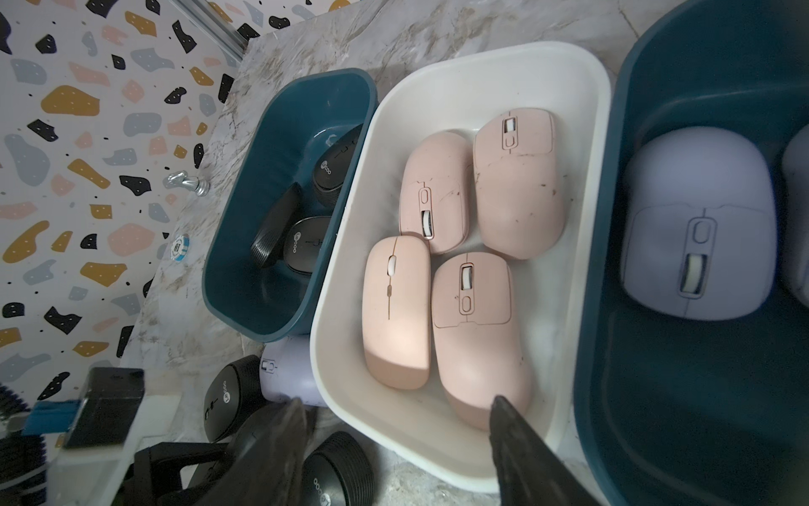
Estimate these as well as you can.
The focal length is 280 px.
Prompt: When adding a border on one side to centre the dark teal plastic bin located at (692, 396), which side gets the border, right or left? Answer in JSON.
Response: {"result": "right"}

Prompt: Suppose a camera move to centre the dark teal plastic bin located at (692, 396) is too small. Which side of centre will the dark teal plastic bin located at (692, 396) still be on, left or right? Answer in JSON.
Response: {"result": "right"}

